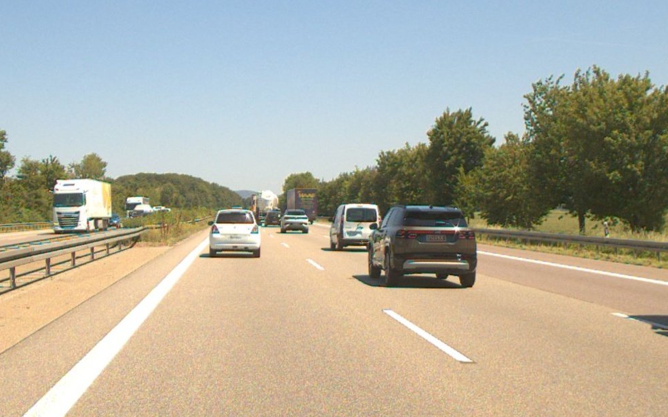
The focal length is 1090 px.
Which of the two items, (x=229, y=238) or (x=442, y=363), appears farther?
(x=229, y=238)

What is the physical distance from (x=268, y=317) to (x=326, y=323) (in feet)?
3.71

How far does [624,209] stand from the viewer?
53.2 metres

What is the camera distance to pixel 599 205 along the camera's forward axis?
5523cm

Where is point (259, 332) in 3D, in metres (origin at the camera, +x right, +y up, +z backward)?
(-0.95, -1.50, -13.88)

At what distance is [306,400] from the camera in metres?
8.94

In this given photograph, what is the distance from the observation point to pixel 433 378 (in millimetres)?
10385

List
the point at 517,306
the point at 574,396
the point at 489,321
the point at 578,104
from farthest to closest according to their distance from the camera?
the point at 578,104, the point at 517,306, the point at 489,321, the point at 574,396

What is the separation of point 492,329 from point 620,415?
610cm

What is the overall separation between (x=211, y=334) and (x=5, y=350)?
2.80m

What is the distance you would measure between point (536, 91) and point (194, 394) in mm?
58409

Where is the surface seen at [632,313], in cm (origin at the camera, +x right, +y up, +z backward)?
(472, -158, -1769)

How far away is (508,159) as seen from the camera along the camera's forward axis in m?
73.3

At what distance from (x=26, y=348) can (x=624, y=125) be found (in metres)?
45.7

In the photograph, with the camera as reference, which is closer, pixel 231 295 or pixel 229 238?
pixel 231 295

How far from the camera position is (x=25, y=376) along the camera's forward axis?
9.91 m

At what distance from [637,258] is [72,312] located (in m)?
24.4

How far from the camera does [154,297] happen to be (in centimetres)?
1906

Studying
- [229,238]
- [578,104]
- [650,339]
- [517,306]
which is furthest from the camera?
[578,104]

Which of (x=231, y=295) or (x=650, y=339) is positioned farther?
(x=231, y=295)

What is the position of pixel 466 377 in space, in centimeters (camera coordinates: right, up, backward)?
(124, -151, -1038)

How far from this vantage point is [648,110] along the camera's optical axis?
5189cm

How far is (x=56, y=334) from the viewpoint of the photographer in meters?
13.2
